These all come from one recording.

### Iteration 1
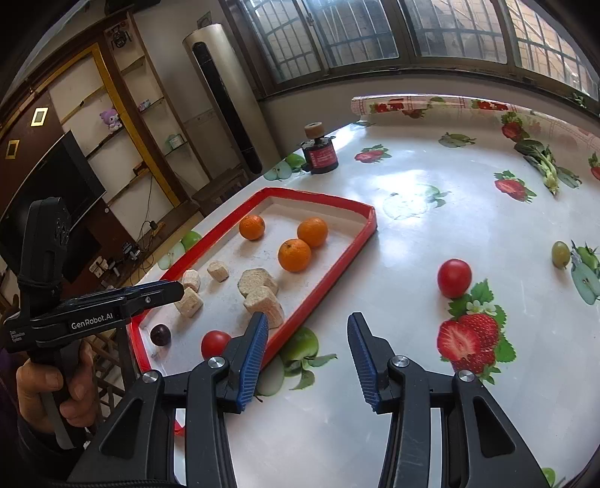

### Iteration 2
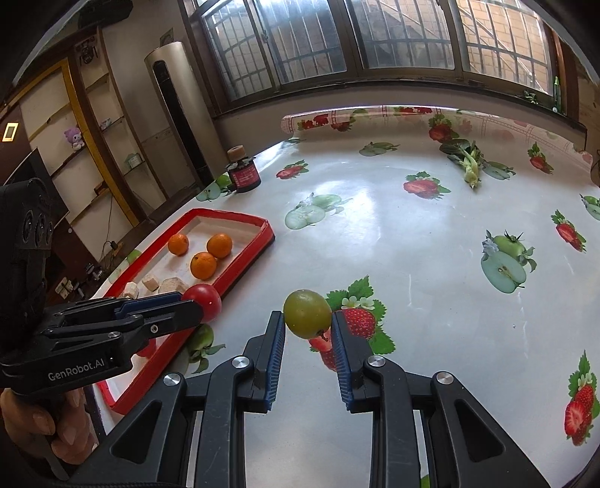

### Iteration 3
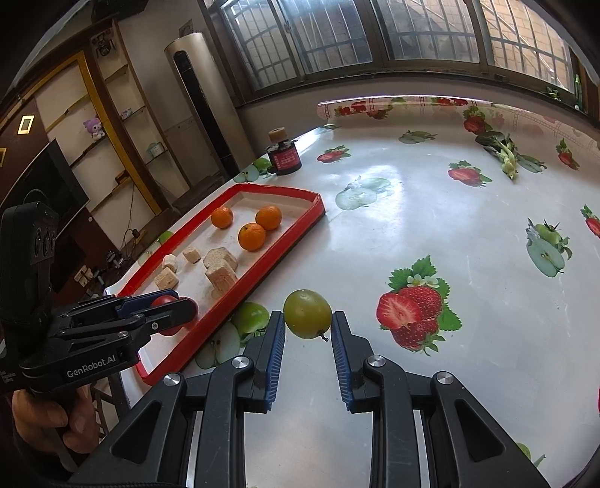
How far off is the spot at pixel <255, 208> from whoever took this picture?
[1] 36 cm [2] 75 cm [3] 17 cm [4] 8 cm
[1] 36 cm

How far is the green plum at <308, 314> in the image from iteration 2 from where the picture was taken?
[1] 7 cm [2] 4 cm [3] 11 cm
[3] 11 cm

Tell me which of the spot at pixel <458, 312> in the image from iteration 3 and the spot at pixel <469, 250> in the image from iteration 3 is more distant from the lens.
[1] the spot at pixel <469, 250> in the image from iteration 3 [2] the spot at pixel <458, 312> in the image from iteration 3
[1] the spot at pixel <469, 250> in the image from iteration 3

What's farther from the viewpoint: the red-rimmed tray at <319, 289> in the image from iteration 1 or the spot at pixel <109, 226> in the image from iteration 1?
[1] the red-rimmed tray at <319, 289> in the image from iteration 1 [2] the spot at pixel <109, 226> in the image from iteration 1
[2] the spot at pixel <109, 226> in the image from iteration 1

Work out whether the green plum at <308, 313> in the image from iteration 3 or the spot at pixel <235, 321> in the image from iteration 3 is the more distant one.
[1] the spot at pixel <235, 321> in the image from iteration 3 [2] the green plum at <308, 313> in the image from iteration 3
[1] the spot at pixel <235, 321> in the image from iteration 3

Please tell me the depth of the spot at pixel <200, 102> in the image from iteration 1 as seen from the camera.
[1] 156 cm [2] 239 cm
[1] 156 cm

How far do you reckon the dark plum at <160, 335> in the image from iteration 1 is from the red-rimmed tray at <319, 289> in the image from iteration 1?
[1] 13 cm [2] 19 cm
[2] 19 cm

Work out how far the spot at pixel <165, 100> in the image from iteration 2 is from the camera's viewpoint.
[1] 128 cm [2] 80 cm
[1] 128 cm

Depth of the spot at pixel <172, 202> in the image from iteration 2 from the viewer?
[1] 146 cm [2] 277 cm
[1] 146 cm

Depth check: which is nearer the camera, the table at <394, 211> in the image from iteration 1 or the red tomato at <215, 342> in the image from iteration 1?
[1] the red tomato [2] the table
[1] the red tomato

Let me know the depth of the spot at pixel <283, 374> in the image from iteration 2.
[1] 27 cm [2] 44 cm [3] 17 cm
[3] 17 cm

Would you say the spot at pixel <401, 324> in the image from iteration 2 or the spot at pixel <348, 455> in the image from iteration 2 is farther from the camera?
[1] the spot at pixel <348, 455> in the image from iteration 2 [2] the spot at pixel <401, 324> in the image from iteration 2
[2] the spot at pixel <401, 324> in the image from iteration 2

